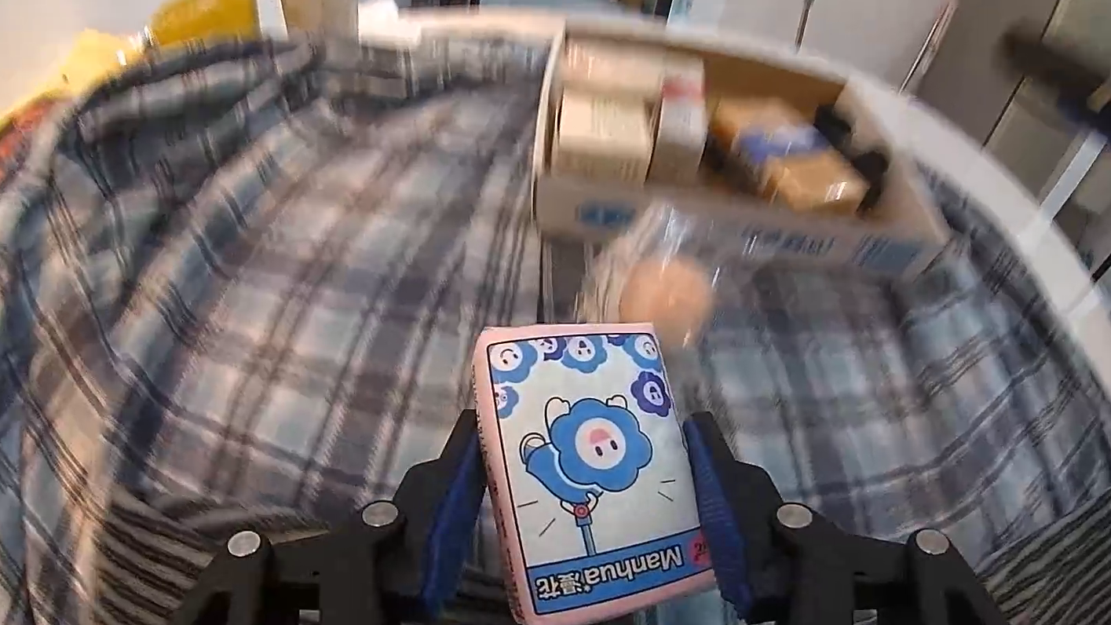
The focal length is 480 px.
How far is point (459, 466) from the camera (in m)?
0.090
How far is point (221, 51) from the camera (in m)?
0.222
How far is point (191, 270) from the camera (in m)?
0.174
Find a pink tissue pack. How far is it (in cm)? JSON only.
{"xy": [588, 467], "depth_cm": 9.6}
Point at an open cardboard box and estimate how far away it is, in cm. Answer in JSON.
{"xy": [749, 224], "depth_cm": 22.2}
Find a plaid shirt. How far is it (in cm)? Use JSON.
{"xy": [274, 255], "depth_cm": 20.5}
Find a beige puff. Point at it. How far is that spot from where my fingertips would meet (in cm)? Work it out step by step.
Where the fingertips would meet: pixel (586, 423), depth ≈ 13.1 cm
Beige puff: pixel (663, 290), depth ≈ 17.1 cm
Ahead = object depth - fingertip depth = 17.1 - 13.1 = 4.0 cm
Right of the fingertips ≈ 2.7 cm
Down from the fingertips ≈ -3.7 cm
Total distance = sqrt(ahead^2 + right^2 + down^2) = sqrt(4.0^2 + 2.7^2 + (-3.7)^2) = 6.1 cm
